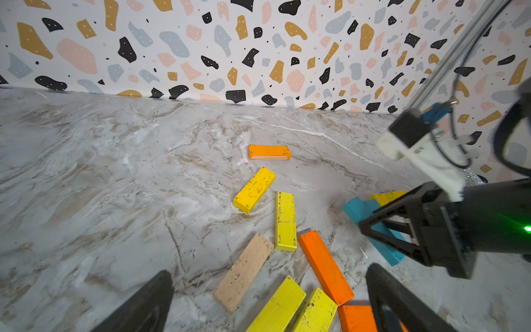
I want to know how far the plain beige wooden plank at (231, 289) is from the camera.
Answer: 21.0 centimetres.
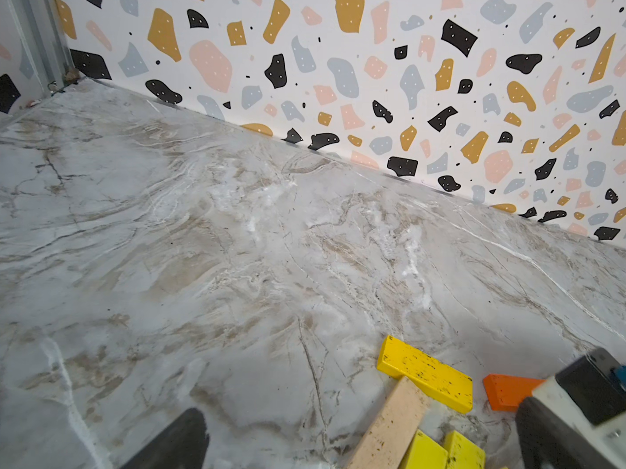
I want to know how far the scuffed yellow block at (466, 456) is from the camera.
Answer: 23.8 centimetres.
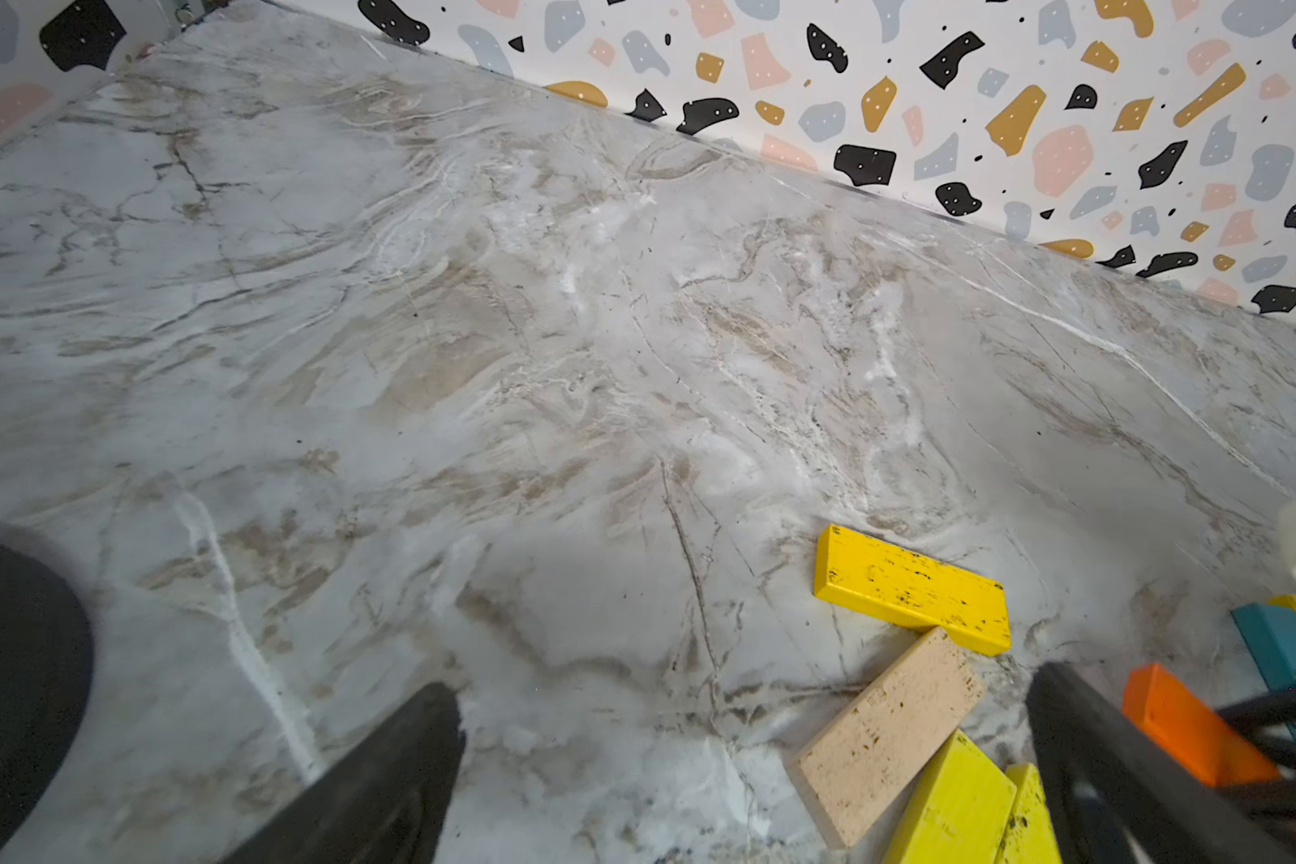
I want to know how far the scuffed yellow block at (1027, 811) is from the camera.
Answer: 20.9 centimetres.
